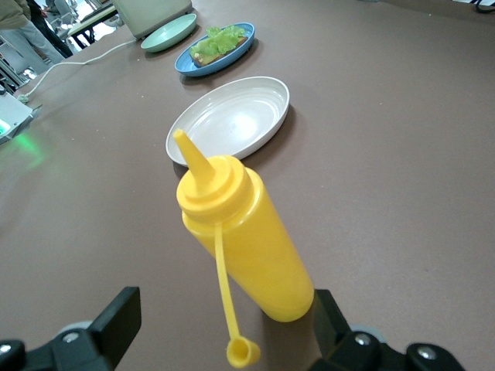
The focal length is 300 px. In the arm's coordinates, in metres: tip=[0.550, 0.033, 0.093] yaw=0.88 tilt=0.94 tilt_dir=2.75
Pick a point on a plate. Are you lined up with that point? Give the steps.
Plate: at (234, 119)
Where the gripper would land if lowered straight down: (284, 344)
Error right in the picture ~ -0.046 m
Error up in the picture ~ 0.325 m
Picture right, in the arm's axes = (cos(yaw), sin(yaw)) = (cos(0.88), sin(0.88)) = (0.637, 0.771)
Picture up, in the arm's axes = (-sin(yaw), cos(yaw)) = (-0.771, 0.637)
Move = error right * picture right + error up * picture up = -0.046 * (0.637, 0.771) + 0.325 * (-0.771, 0.637) = (-0.280, 0.172) m
New position = tip + move = (0.550, 0.033) + (-0.280, 0.172) = (0.270, 0.205) m
Distance to move = sqrt((-0.280)**2 + 0.172**2) = 0.329 m
Lined up (within 0.02 m)? 0.329 >= 0.02, so no
